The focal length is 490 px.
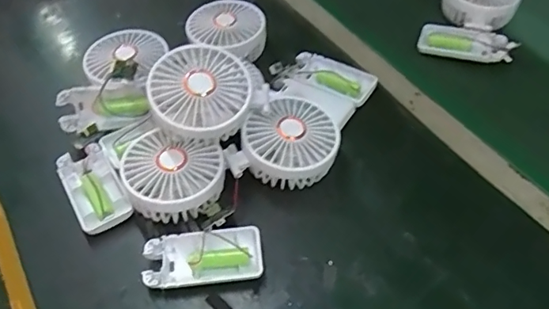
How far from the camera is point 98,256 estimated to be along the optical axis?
0.424 meters

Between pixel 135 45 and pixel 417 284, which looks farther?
pixel 135 45

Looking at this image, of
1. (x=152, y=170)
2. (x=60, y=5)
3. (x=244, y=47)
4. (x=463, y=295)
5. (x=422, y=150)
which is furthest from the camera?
(x=60, y=5)

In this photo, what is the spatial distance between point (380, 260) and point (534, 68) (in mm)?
308

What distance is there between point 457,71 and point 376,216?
245 mm

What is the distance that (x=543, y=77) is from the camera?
546 millimetres

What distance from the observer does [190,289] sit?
1.301 ft

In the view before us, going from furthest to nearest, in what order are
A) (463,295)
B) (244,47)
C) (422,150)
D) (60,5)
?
(60,5) > (244,47) > (422,150) > (463,295)

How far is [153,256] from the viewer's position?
0.407 meters

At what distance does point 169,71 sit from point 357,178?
195 millimetres

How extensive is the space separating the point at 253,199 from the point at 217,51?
13.5 cm

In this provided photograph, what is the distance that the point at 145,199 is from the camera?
1.342ft

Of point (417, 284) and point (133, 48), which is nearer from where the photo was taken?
point (417, 284)

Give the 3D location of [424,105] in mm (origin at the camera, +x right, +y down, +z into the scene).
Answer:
(160, -52, 525)

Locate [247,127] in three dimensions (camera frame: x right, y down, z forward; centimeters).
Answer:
(-2.4, -2.5, 44.3)

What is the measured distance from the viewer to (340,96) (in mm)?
515

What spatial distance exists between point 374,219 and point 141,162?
21.1 cm

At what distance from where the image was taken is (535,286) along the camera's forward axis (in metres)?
0.385

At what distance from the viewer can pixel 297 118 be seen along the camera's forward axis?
0.450m

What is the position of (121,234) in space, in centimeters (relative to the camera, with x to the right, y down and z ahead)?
(-13.5, 7.1, 43.4)

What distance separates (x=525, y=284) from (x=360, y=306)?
0.430ft

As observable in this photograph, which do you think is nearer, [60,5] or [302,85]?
[302,85]

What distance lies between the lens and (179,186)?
1.394 ft
